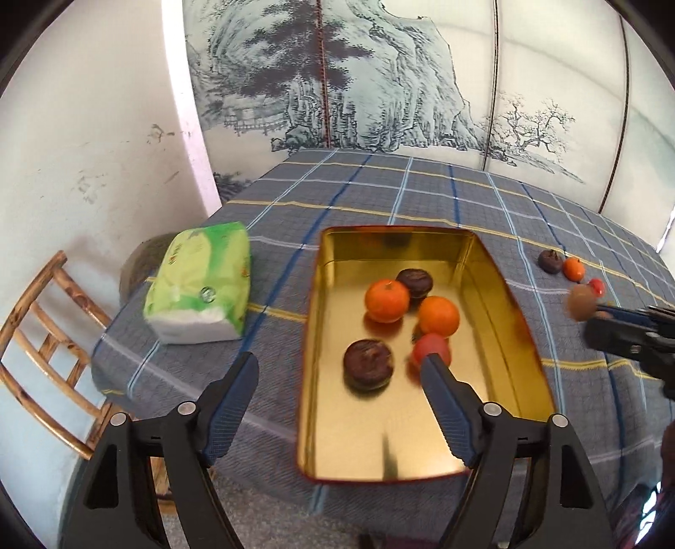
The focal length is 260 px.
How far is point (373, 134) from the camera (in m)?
0.68
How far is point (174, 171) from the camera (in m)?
0.78
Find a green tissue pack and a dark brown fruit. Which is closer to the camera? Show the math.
Green tissue pack: pixel (198, 296), depth: about 21.2 cm
Dark brown fruit: pixel (369, 361), depth: about 18.7 cm
Depths: 18.7 < 21.2
Closer to the camera: dark brown fruit
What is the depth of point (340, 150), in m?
0.65
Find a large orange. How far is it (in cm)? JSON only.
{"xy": [437, 315], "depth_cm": 20.9}
